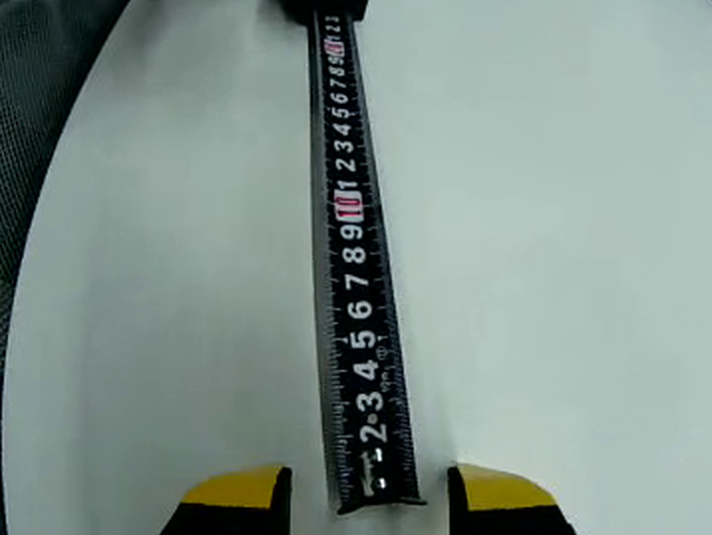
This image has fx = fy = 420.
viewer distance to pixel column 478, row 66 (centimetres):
19.9
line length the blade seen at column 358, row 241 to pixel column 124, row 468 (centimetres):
12.2
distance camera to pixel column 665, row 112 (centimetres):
18.9
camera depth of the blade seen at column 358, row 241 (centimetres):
14.6
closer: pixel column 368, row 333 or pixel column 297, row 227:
pixel column 368, row 333
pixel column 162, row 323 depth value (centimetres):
14.9
